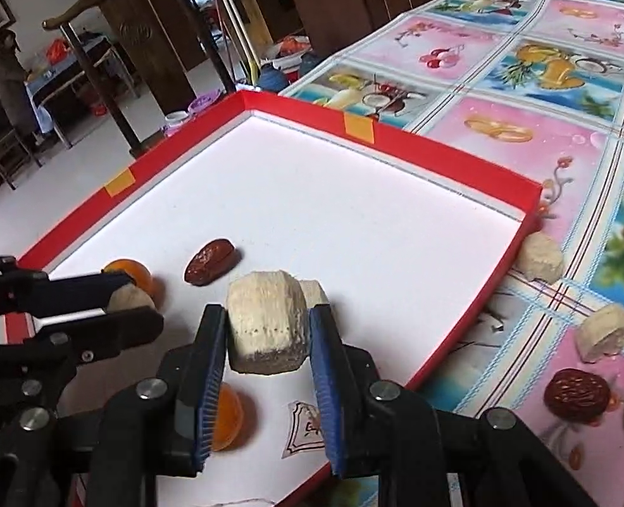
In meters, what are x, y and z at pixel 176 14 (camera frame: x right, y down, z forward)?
(-1.207, -2.201, 2.941)

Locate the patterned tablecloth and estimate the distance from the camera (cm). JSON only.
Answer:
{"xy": [555, 105], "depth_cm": 24.0}

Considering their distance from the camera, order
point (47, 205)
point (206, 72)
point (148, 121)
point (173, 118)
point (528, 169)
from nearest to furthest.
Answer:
point (528, 169)
point (173, 118)
point (47, 205)
point (148, 121)
point (206, 72)

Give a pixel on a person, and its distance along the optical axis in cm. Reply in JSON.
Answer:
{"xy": [6, 73], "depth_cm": 252.8}

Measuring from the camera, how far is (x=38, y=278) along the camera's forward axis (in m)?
0.148

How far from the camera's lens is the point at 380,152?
0.783 ft

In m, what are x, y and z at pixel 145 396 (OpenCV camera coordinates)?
(-0.035, 0.032, 0.075)

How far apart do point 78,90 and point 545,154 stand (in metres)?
4.134

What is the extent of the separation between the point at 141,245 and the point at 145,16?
1.038 meters

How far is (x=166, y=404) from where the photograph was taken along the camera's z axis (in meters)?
0.075

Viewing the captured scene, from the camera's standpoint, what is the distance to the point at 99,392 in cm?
17.9

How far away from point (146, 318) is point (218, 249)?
0.066 metres

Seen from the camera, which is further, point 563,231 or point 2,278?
point 563,231

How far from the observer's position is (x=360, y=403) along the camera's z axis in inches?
3.19

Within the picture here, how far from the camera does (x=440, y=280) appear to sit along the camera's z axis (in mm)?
178

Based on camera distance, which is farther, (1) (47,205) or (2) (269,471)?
(1) (47,205)

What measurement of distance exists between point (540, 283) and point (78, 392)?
0.248 metres

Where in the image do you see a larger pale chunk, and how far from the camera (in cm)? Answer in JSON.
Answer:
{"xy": [267, 332], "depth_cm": 11.0}

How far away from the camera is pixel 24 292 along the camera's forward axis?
0.142 meters

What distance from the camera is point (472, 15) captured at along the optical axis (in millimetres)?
388
